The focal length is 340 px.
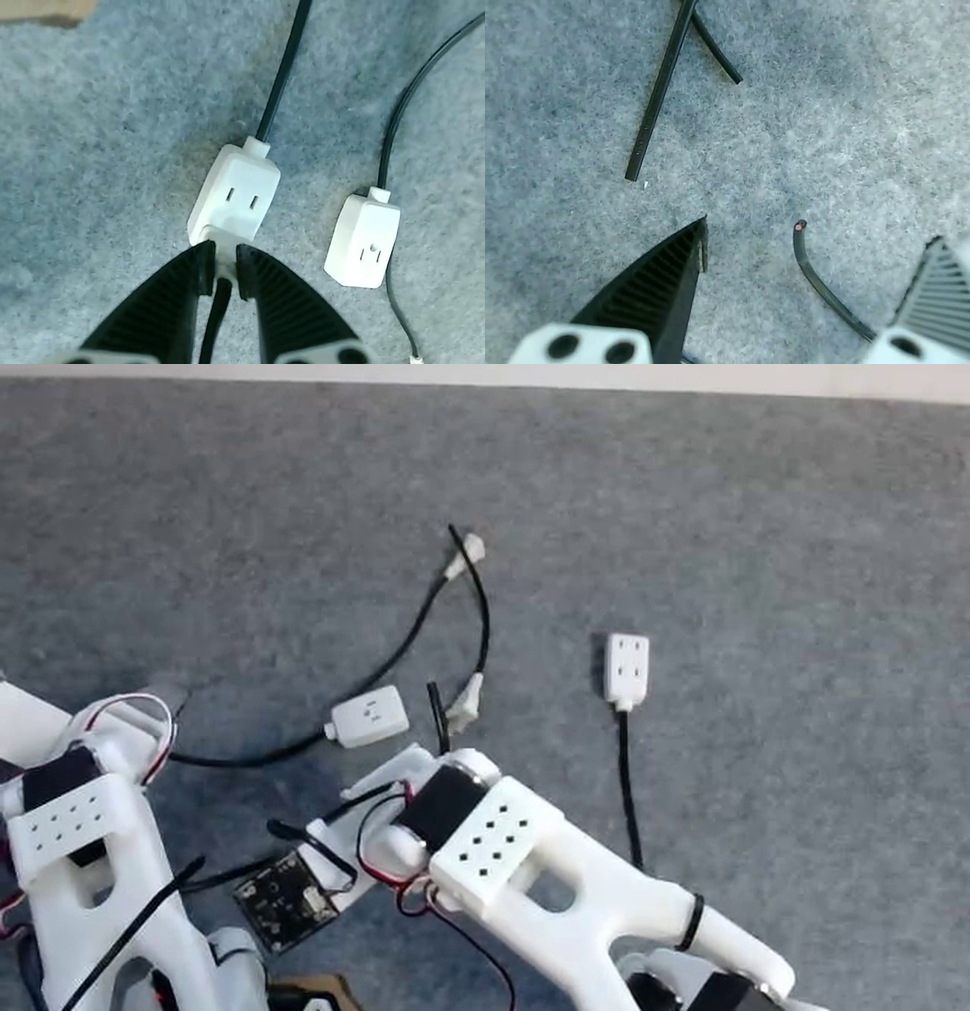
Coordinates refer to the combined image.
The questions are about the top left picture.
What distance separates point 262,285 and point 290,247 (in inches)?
3.57

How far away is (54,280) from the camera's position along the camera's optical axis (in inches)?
6.26

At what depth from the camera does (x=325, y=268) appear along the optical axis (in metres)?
0.205

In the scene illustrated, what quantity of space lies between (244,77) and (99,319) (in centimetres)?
14.0

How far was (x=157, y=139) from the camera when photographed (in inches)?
5.80

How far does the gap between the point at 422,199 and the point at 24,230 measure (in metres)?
0.212

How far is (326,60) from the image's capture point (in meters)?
0.161

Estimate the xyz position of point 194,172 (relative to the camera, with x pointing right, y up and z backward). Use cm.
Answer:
(-2.7, 0.5, -15.8)

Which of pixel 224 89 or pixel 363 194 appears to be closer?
pixel 224 89

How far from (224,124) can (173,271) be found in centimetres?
7.2

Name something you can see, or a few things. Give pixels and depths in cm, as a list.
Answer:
- white outlet socket (235,193): 14.9 cm
- small white plug (225,267): 12.5 cm

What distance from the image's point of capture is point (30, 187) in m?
0.139

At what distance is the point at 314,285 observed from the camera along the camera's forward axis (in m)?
0.212

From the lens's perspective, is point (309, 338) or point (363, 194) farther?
point (363, 194)

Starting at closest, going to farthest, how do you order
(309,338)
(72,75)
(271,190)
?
1. (309,338)
2. (72,75)
3. (271,190)

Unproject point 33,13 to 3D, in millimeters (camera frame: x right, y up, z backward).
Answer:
(-76, 59, -119)

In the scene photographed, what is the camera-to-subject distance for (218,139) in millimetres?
154

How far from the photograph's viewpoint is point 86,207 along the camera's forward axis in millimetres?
151
